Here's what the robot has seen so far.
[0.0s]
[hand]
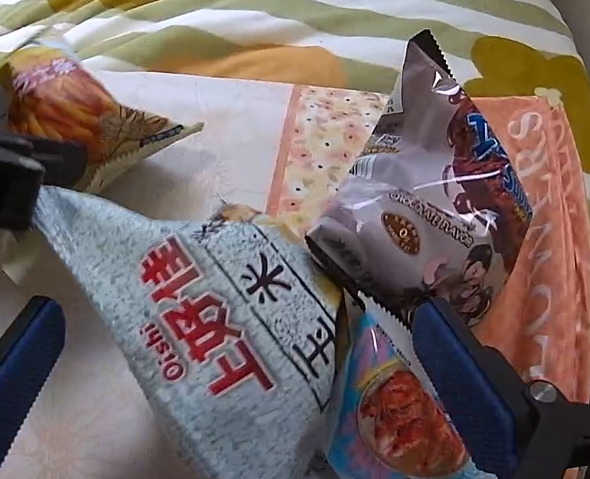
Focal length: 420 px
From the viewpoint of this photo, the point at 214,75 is 52.1 centimetres away.
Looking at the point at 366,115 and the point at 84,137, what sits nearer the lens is the point at 84,137.
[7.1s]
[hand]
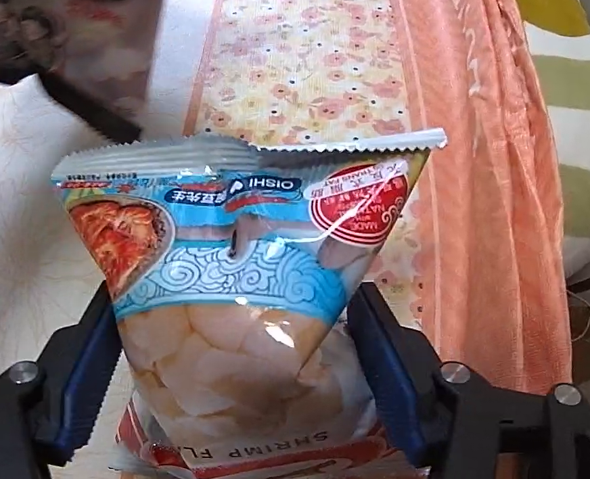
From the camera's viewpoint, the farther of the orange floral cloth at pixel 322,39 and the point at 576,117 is the point at 576,117.
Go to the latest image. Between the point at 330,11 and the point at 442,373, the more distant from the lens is the point at 330,11.
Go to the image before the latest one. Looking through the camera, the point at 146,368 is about 10.4 centimetres away.
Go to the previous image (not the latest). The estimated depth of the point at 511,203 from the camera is 15.9 centimetres.
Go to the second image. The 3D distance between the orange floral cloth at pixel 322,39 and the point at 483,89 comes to 10.3 centimetres.
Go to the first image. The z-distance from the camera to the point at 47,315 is 9.8 centimetres.
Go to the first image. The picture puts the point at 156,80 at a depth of 27.3 centimetres.
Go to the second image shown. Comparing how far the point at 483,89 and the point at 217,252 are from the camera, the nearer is the point at 217,252.
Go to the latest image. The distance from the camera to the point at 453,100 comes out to 20.2 centimetres.
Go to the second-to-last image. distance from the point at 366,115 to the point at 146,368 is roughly 22.3 centimetres
